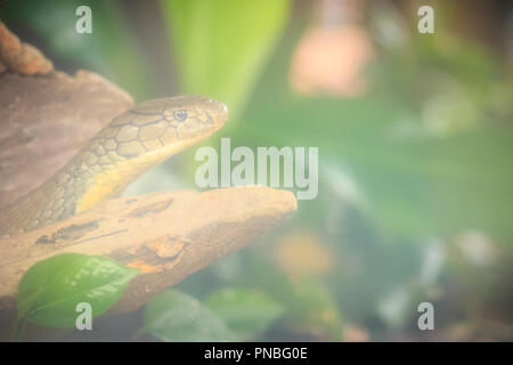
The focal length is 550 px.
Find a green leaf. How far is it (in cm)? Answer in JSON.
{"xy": [70, 288], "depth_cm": 31.1}
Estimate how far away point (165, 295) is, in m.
0.333
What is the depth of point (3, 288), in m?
0.308
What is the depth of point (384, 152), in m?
0.386
